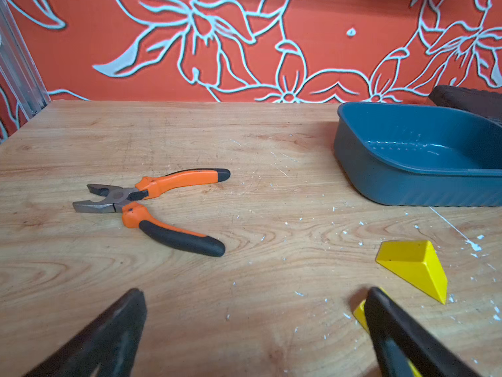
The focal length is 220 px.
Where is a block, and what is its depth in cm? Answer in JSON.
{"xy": [410, 258], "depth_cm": 19.7}
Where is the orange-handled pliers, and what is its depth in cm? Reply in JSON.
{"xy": [121, 198], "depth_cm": 22.8}
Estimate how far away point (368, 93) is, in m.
0.551
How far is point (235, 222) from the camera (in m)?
0.239
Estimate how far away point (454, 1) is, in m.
0.465
